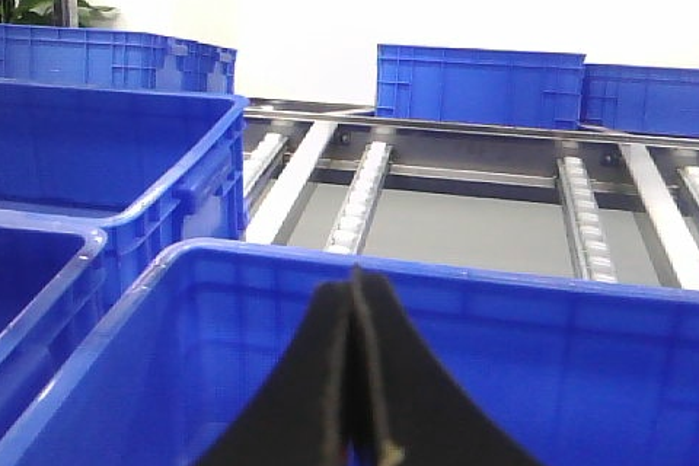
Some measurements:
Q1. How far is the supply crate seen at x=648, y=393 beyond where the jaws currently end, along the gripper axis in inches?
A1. 11.8 inches

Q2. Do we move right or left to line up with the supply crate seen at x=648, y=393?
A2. Right

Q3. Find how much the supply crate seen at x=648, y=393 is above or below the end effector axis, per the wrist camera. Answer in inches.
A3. Down: 10.3 inches

